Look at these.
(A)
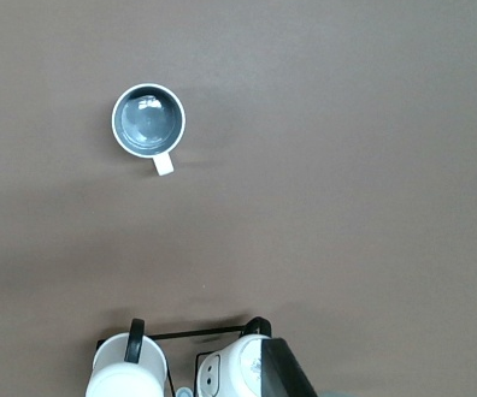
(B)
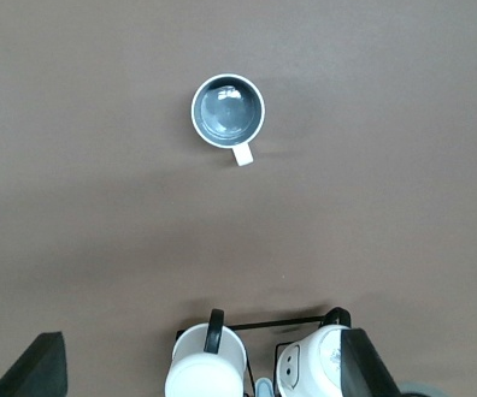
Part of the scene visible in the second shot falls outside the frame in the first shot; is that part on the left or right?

left

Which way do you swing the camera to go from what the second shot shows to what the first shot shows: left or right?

right

